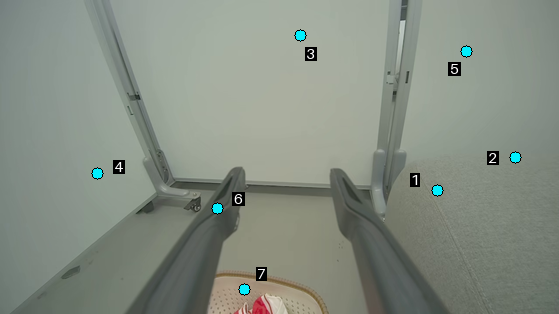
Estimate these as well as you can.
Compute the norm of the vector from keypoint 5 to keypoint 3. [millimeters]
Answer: 485 mm
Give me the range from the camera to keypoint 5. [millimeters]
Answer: 581 mm
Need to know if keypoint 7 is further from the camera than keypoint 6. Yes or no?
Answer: yes
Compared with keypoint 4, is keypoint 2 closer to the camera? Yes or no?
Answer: yes
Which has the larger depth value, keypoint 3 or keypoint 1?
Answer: keypoint 3
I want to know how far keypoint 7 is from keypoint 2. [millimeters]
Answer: 660 mm
